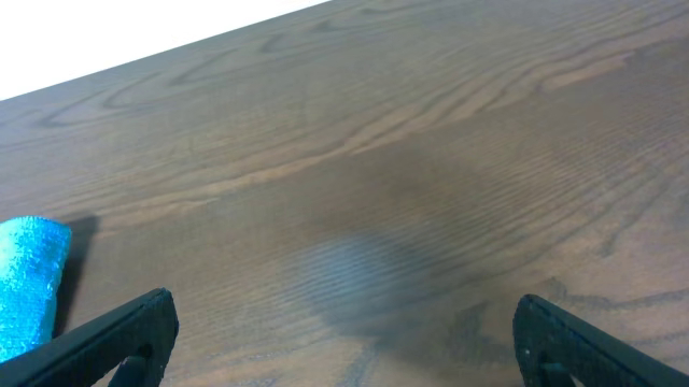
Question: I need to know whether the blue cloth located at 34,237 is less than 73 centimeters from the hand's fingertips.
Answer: yes

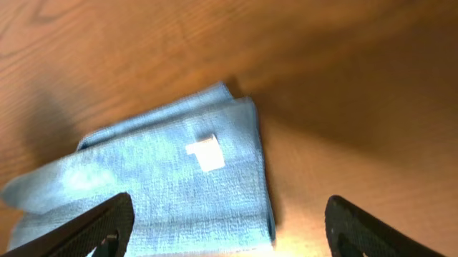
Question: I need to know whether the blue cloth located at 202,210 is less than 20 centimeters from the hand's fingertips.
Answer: yes

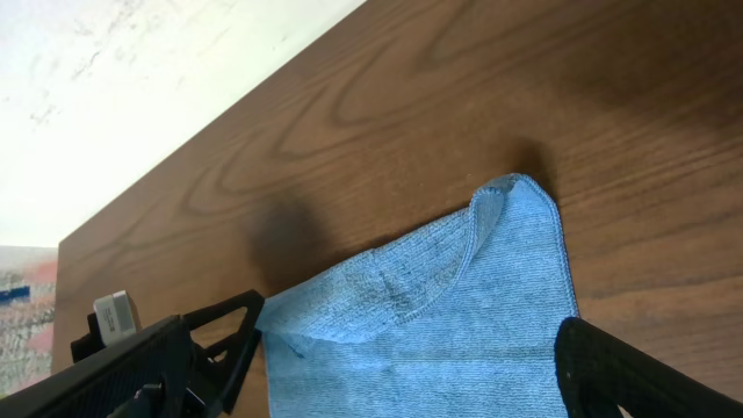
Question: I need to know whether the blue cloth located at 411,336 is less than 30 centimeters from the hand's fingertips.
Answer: yes

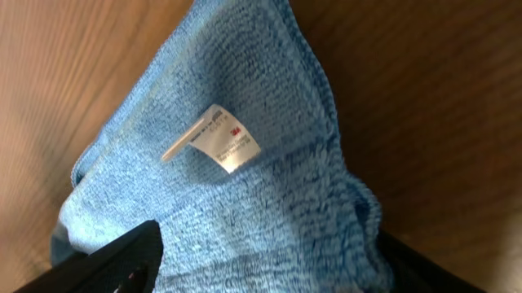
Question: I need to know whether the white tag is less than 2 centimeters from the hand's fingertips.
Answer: no

